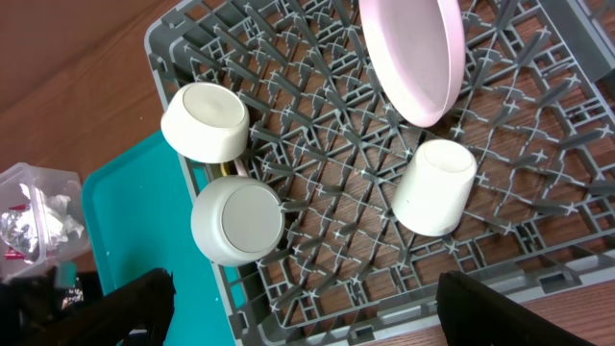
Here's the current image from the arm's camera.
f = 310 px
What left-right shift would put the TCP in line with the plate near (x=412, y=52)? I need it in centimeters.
11.4 centimeters to the right or so.
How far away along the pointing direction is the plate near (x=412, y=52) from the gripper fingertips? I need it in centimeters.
28.6 centimeters more.
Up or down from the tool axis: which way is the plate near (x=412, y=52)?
Move the gripper up.
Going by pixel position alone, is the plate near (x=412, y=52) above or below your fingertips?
In the picture, the plate near (x=412, y=52) is above the fingertips.
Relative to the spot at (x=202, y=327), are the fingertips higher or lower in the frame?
In the frame, the fingertips appear higher than the spot at (x=202, y=327).
